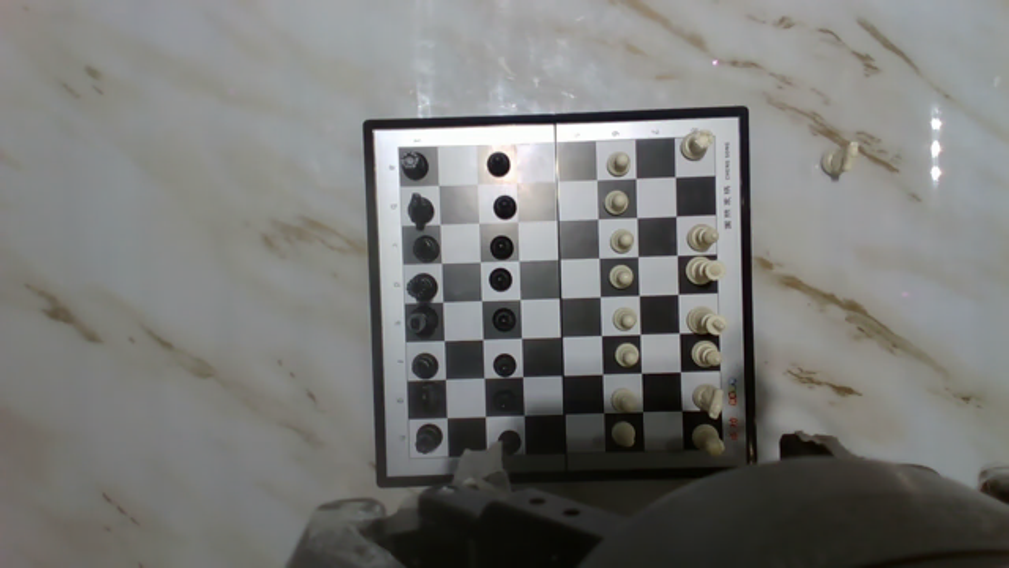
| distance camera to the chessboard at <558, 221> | 41 cm |
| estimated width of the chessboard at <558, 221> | 22 cm |
